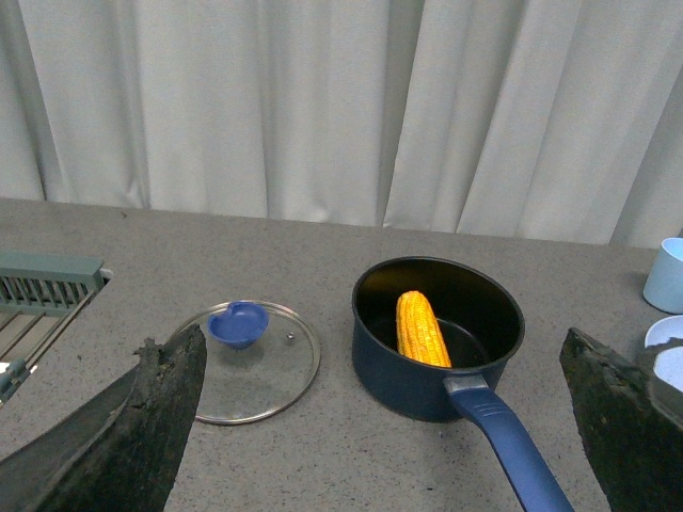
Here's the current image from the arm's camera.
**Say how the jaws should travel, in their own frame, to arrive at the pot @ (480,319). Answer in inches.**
Shift 6 inches right, 9 inches down and 12 inches forward.

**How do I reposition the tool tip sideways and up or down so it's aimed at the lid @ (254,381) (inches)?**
Move 4 inches left and 10 inches down.

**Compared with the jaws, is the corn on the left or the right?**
For the corn, it's right.

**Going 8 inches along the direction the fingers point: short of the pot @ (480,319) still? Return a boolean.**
True

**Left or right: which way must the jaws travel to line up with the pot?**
Right, as far as I can tell.

